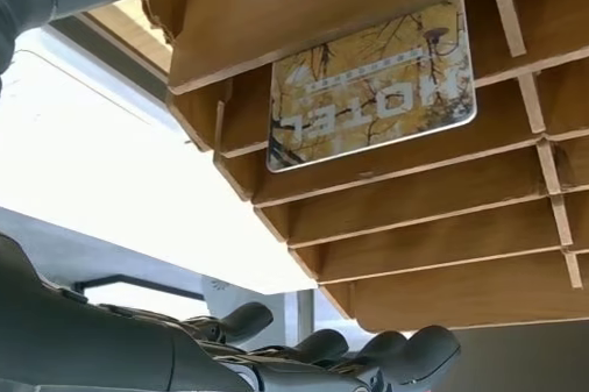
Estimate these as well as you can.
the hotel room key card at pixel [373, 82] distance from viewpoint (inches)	5
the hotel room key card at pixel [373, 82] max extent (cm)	5
